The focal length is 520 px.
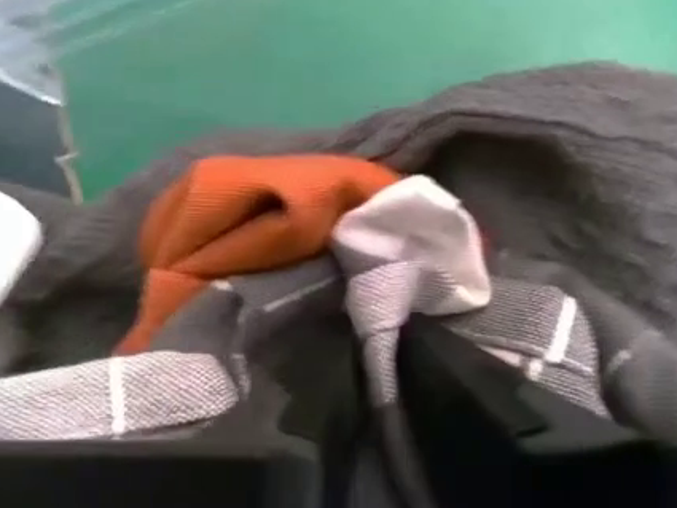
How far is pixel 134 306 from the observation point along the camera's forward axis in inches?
5.27

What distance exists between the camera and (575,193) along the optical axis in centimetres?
10.7

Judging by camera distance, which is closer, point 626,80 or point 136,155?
point 626,80

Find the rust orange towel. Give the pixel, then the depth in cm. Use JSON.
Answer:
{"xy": [242, 209], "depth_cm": 9.7}

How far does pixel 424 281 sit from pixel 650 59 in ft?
0.54

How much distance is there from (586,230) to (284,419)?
79mm

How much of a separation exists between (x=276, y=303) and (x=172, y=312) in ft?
0.07

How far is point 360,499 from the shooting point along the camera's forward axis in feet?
0.30

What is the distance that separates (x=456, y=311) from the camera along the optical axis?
0.09m

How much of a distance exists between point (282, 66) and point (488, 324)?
0.597 ft

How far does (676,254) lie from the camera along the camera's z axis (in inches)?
4.18

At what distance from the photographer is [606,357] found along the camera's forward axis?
9.4cm

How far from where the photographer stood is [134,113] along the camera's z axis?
0.26 meters

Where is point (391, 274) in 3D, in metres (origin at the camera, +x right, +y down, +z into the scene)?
(0.009, 0.004, 0.093)

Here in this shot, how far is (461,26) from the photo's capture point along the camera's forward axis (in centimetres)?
21.4

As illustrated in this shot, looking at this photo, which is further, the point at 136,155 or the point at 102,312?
the point at 136,155

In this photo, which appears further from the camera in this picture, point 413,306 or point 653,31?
point 653,31

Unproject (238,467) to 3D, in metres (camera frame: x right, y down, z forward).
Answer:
(-0.007, 0.014, 0.034)
